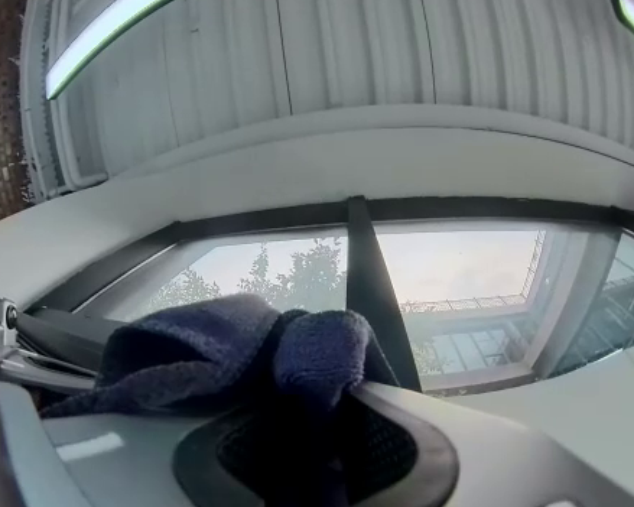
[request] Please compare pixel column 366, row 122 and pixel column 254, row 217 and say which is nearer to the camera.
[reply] Pixel column 366, row 122, it seems.
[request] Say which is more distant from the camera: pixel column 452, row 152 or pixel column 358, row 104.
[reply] Pixel column 358, row 104 lies farther out.
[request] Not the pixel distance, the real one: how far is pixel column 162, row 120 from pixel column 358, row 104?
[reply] About 46 in.
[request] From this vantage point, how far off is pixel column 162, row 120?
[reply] Somewhere near 44 in.
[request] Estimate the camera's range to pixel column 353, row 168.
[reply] Maybe 34 in.
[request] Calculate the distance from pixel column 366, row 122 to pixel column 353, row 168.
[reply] It's about 8 in.
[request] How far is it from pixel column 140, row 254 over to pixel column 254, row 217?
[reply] About 21 in, straight-line.
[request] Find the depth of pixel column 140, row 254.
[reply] Around 32 in.
